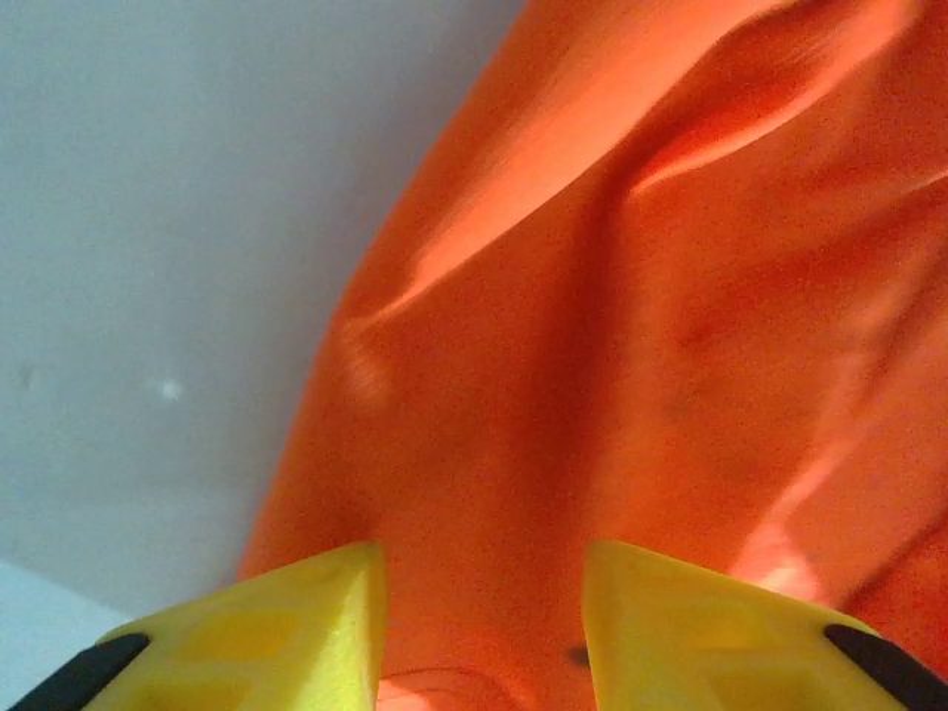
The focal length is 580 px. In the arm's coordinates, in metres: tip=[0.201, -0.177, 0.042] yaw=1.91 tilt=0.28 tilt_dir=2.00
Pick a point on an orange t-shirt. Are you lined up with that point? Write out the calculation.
Orange t-shirt: pixel (639, 341)
Going straight down, the gripper lands at: (459, 508)
Error right in the image ~ 0.033 m
Error up in the image ~ 0.031 m
Image right, in the arm's axes = (cos(yaw), sin(yaw)) = (cos(1.91), sin(1.91)) = (-0.333, 0.943)
Image up, in the arm's axes = (-sin(yaw), cos(yaw)) = (-0.943, -0.333)
Move = error right * image right + error up * image up = 0.033 * (-0.333, 0.943) + 0.031 * (-0.943, -0.333) = (-0.040, 0.021) m
Target = tip + move = (0.201, -0.177) + (-0.040, 0.021) = (0.161, -0.156) m
Distance to move = sqrt((-0.040)**2 + 0.021**2) = 0.045 m
Lined up (within 0.02 m)? 0.045 >= 0.02, so no
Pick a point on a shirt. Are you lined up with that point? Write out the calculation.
Shirt: pixel (489, 371)
Going straight down, the gripper lands at: (459, 508)
Error right in the image ~ 0.007 m
Error up in the image ~ 0.026 m
Image right, in the arm's axes = (cos(yaw), sin(yaw)) = (cos(1.91), sin(1.91)) = (-0.333, 0.943)
Image up, in the arm's axes = (-sin(yaw), cos(yaw)) = (-0.943, -0.333)
Move = error right * image right + error up * image up = 0.007 * (-0.333, 0.943) + 0.026 * (-0.943, -0.333) = (-0.027, -0.002) m
Target = tip + move = (0.201, -0.177) + (-0.027, -0.002) = (0.174, -0.179) m
Distance to move = sqrt((-0.027)**2 + (-0.002)**2) = 0.027 m
Lined up (within 0.02 m)? 0.027 >= 0.02, so no
